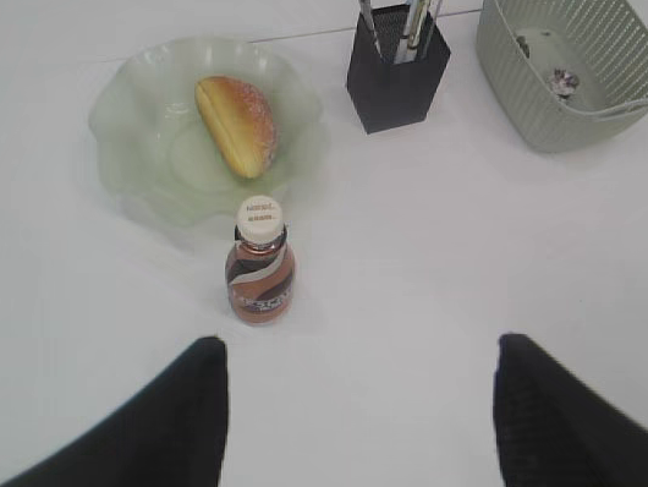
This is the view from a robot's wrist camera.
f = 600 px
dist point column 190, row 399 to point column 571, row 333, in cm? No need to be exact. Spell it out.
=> fifty-five centimetres
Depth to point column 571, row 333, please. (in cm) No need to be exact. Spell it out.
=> fifty-eight centimetres
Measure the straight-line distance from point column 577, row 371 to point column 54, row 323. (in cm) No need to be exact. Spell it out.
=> forty-eight centimetres
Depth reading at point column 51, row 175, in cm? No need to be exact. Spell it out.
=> sixty centimetres
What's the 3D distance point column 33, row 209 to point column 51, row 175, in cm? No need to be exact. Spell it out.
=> four centimetres
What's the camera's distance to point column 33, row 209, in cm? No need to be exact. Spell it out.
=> fifty-nine centimetres
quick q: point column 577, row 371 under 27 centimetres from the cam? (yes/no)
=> no
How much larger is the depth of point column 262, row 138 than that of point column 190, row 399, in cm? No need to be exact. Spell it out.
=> forty-eight centimetres
